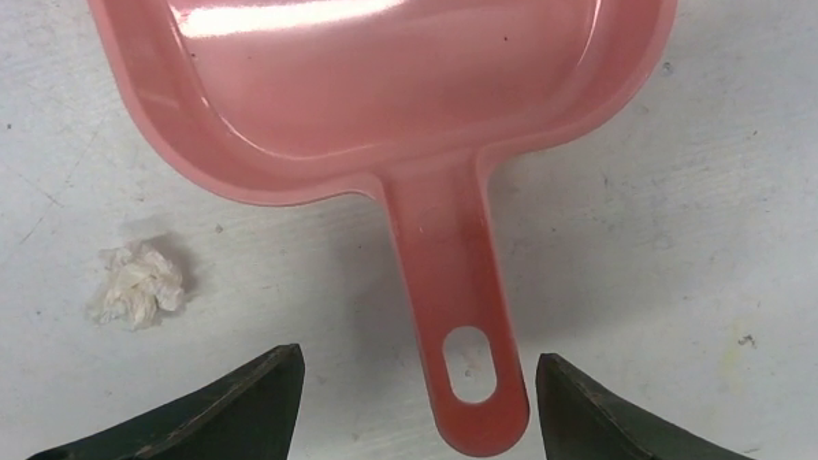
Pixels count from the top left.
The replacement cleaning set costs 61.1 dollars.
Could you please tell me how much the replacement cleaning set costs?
61.1 dollars
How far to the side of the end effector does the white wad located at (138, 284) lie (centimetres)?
9 centimetres left.
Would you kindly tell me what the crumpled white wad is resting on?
The scuffed whitish surface.
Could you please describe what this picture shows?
A pink dustpan and a small crumpled piece of white tissue lie on a scuffed, whitish surface, with two dark gripper fingers at the bottom edge.
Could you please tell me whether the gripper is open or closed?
It is open.
